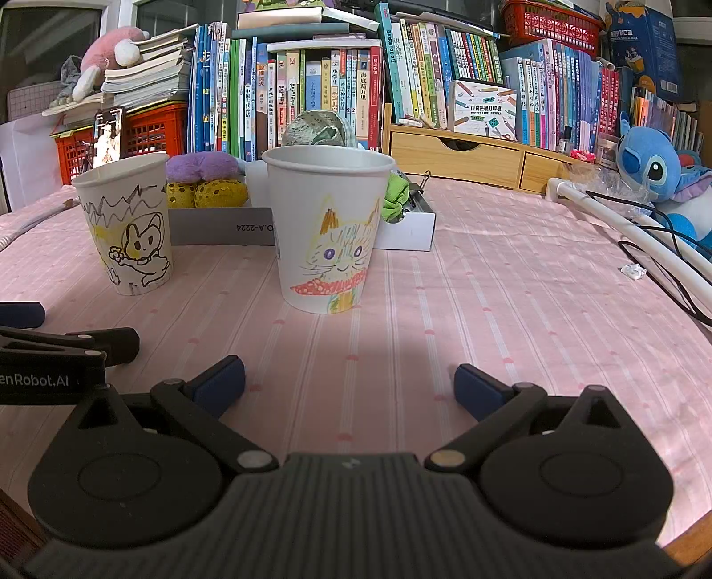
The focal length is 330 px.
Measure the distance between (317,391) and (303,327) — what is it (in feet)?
0.158

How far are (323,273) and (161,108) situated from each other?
52.6 cm

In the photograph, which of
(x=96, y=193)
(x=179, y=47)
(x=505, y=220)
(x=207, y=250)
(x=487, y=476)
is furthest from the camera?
(x=179, y=47)

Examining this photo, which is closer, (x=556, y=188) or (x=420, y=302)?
(x=420, y=302)

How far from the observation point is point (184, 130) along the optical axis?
1.687 ft

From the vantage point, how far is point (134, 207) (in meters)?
0.174

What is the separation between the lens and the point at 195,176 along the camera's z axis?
0.299 metres

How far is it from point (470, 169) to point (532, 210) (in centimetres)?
14.7

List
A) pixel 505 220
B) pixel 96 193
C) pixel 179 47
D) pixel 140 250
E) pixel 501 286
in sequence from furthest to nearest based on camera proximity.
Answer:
1. pixel 179 47
2. pixel 505 220
3. pixel 501 286
4. pixel 140 250
5. pixel 96 193

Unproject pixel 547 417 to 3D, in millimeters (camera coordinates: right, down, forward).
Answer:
(52, 36, 72)

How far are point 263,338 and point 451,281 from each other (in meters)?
0.140

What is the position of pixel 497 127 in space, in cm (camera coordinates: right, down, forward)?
(25.5, -27.4, 49.7)

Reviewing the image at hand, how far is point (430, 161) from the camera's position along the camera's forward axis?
0.521 meters

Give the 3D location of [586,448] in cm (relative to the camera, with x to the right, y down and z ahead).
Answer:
(4.8, 3.4, 4.9)

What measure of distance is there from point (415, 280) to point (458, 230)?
12.5cm

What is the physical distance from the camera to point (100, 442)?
0.164 ft

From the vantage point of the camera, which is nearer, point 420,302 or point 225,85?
point 420,302

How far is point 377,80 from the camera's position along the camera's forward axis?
1.572ft

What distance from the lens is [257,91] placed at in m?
0.510

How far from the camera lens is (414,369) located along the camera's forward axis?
163mm

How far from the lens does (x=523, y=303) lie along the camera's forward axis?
0.217 meters
